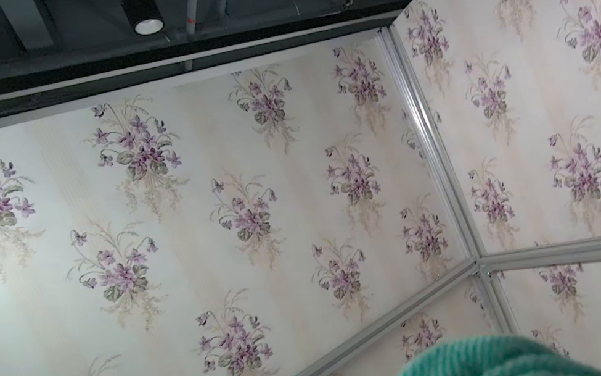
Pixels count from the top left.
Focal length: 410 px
### Estimate the distance from the camera to point column 229, row 330. Measure in inches.
31.2 in

### Need the farther of point column 22, row 278 and point column 458, row 147 from the camera.
point column 458, row 147

### In this picture, how far from the camera is point column 19, row 18 (inches)?
103.5 in

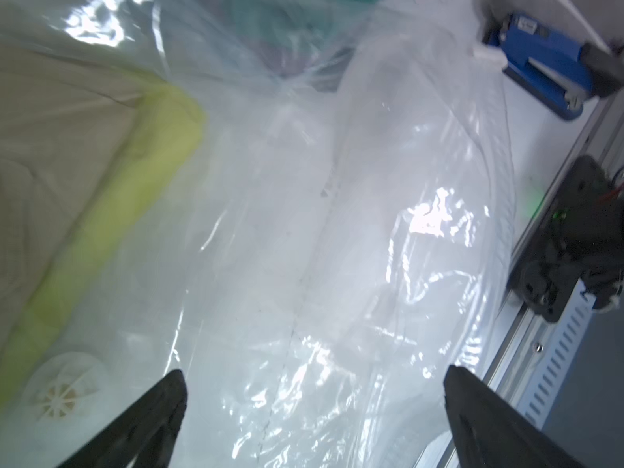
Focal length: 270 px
### Estimate the distance from the camera to point column 493, row 14. Measure in inches.
12.0 in

### Need the farther of point column 198, row 248 and point column 579, row 26 from the camera.
point column 579, row 26

### In this picture, how far from the camera is point column 174, row 326 (inches)?
8.5 in

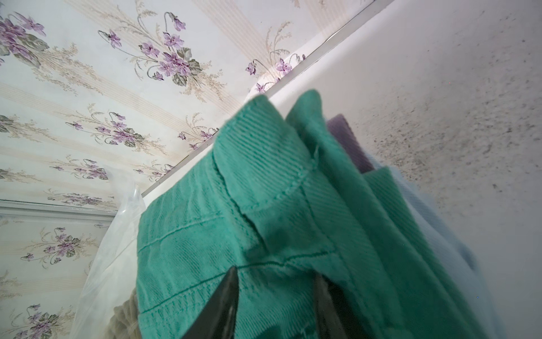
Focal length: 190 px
### Estimate the distance from the camera to point column 482, row 22. Measure in inches.
6.3 in

### Need the farther of point column 144, row 258 and point column 207, row 295 from the camera.
point column 144, row 258

### In this picture, how far from the camera is point column 67, row 163 (inches)?
19.0 in

